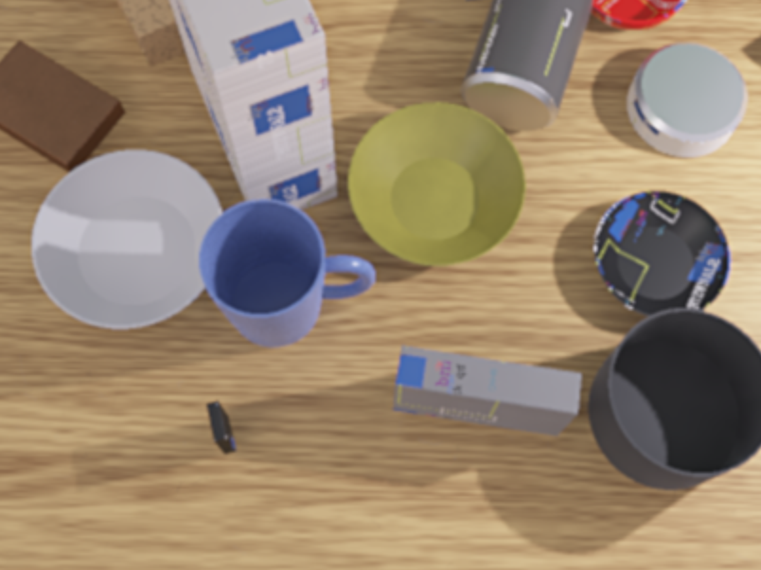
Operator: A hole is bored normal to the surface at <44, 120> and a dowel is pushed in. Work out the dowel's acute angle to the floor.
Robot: 90°
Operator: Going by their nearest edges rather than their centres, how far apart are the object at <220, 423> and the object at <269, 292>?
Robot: 2 inches
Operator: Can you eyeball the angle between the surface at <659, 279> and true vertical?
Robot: 90°
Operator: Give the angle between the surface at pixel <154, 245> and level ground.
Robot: 0°
